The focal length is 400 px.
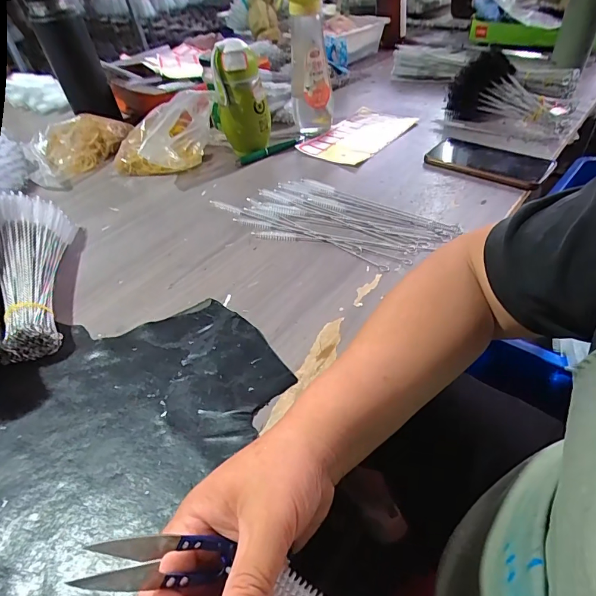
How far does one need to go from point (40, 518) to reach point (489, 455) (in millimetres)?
408

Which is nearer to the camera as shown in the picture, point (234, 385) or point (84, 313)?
point (234, 385)

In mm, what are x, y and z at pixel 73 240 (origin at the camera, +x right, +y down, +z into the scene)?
(-288, -73, 530)

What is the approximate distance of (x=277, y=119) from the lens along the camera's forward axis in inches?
29.29

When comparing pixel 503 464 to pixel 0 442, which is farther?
pixel 503 464

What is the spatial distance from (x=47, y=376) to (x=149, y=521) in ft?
0.60

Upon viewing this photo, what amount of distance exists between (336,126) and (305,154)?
0.366 ft

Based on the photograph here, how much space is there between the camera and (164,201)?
0.58 m

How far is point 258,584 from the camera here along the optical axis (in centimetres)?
18.2

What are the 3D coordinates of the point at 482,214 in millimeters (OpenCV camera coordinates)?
(227, -103, 492)

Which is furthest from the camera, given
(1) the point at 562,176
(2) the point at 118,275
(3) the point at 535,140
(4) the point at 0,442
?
(1) the point at 562,176

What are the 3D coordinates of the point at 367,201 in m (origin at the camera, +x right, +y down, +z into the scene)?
(0.091, -0.126, 0.528)

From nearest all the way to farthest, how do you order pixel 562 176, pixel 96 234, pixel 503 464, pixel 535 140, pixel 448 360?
pixel 448 360
pixel 503 464
pixel 96 234
pixel 535 140
pixel 562 176

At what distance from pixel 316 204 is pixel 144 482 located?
14.88 inches

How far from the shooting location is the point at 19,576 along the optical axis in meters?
0.26

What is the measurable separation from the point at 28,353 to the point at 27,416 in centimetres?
6.4

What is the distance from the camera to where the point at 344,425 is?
0.796ft

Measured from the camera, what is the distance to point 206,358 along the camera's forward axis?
374mm

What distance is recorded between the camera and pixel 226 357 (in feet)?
1.22

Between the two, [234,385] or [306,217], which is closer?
[234,385]

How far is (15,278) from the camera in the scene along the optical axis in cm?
42.4

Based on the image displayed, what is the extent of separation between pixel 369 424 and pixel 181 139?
0.54 meters

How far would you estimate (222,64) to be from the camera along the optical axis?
0.56m
